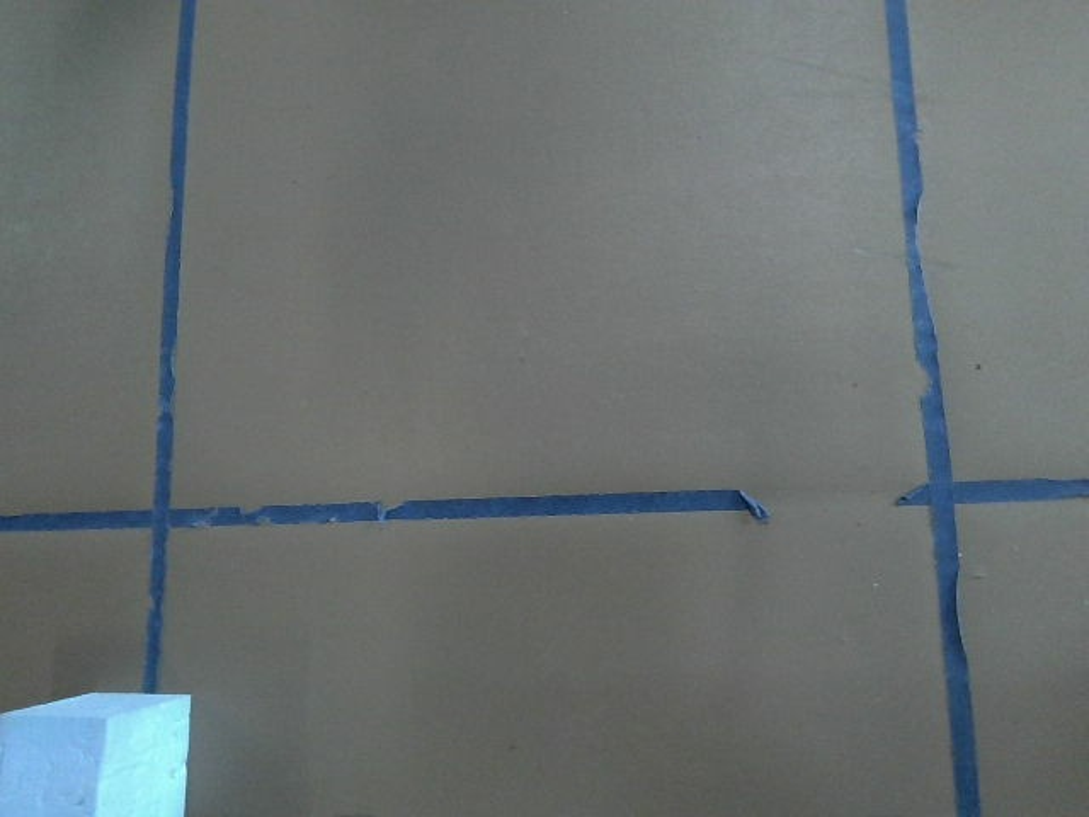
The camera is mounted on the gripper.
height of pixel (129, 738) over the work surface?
43 mm
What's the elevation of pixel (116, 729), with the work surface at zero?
52 mm
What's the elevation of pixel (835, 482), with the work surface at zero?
0 mm
